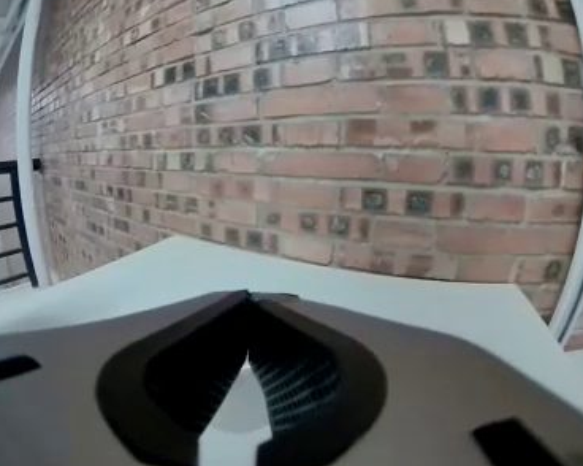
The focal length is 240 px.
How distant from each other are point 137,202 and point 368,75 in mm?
774

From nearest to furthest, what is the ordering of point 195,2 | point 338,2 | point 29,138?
1. point 338,2
2. point 195,2
3. point 29,138

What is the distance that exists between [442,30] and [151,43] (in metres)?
0.769

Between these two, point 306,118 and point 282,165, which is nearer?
point 306,118

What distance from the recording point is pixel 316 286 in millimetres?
460

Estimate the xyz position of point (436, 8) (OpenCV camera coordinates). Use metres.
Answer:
(0.292, -0.381, 0.292)

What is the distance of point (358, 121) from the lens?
1.364ft

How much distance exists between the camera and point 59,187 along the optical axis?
966 millimetres

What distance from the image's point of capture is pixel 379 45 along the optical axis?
35.2 cm

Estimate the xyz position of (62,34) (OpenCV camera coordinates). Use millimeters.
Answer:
(-1247, -1038, 636)

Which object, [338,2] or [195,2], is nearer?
[338,2]

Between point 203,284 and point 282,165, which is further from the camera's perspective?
point 282,165

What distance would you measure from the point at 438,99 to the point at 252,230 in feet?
1.551

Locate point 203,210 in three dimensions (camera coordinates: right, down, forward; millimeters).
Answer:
(-232, -56, 604)

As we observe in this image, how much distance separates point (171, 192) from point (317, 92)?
48.4cm

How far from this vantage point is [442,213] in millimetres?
425

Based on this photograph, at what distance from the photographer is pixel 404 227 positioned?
0.456 m

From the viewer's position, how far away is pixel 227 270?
0.498m

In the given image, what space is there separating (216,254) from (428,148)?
50.4 cm

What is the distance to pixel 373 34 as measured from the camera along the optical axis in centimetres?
34.6

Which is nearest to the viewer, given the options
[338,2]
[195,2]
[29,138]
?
[338,2]

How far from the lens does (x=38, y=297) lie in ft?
0.984

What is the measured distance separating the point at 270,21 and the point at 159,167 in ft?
1.658
